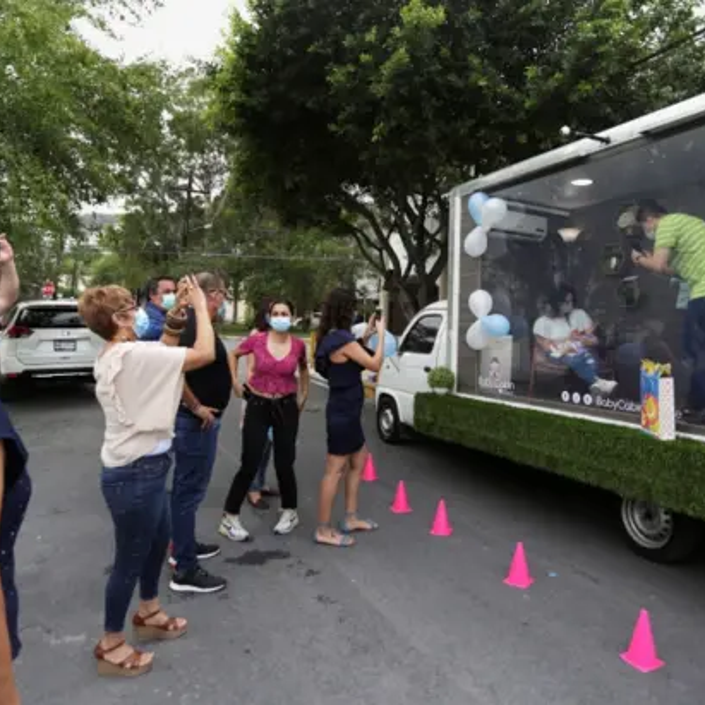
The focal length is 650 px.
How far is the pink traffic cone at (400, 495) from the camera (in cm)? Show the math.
Endpoints: (399, 480), (407, 513)
Physical span ≈ 27.7 cm
Apparent span = √((407 − 399)² + (513 − 480)²) = 34 px
Depth = focal length × physical span ÷ apparent span = 650 × 27.7 ÷ 34 = 529.6 cm
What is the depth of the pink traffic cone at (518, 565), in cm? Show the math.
Endpoints: (522, 542), (507, 585)
Physical span ≈ 26.8 cm
Apparent span = √((522 − 507)² + (585 − 542)²) = 46 px
Depth = focal length × physical span ÷ apparent span = 650 × 26.8 ÷ 46 = 378.7 cm
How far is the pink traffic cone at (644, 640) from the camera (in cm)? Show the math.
Endpoints: (639, 610), (658, 669)
Physical span ≈ 28.1 cm
Apparent span = √((658 − 639)² + (669 − 610)²) = 62 px
Depth = focal length × physical span ÷ apparent span = 650 × 28.1 ÷ 62 = 294.6 cm
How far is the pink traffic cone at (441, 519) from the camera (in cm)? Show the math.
Endpoints: (443, 499), (432, 535)
Physical span ≈ 27.4 cm
Apparent span = √((443 − 432)² + (535 − 499)²) = 38 px
Depth = focal length × physical span ÷ apparent span = 650 × 27.4 ÷ 38 = 468.7 cm
